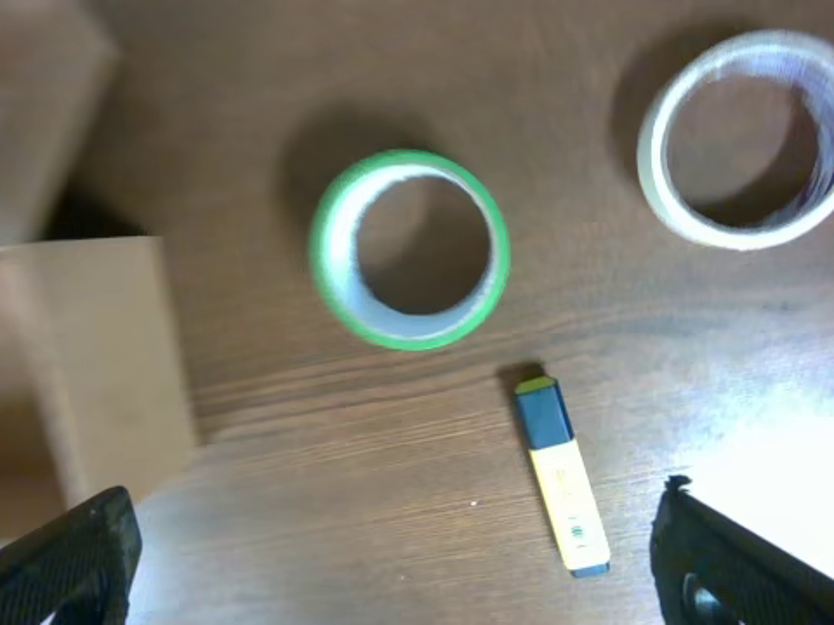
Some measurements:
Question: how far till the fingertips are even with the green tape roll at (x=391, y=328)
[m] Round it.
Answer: About 0.17 meters

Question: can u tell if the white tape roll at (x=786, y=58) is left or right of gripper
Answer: Right

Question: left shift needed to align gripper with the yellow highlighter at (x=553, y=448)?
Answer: Nope

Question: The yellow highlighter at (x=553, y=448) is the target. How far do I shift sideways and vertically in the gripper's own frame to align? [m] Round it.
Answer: Right: 0.08 meters; down: 0.12 meters

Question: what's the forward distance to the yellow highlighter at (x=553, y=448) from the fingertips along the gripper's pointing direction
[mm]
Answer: About 169 millimeters

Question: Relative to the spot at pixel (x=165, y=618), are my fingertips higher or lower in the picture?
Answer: Higher

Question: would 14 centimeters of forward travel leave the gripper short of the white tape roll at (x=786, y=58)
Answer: Yep

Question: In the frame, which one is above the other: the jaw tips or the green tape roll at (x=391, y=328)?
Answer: The green tape roll at (x=391, y=328)

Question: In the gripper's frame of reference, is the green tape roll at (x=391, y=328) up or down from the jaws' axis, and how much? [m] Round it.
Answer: Down: 0.05 meters

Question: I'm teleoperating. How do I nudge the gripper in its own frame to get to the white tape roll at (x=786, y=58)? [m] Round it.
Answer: Right: 0.17 meters; up: 0.07 meters; forward: 0.20 meters

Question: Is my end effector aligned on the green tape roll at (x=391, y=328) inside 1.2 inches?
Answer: Nope

